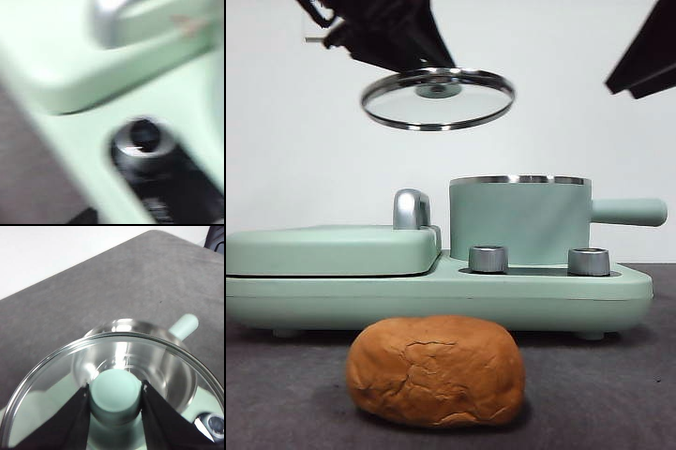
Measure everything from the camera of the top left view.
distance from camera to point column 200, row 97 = 32.0 cm
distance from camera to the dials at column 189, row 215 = 26.4 cm
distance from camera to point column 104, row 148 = 29.4 cm
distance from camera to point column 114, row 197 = 27.3 cm
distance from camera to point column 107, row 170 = 28.4 cm
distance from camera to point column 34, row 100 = 30.9 cm
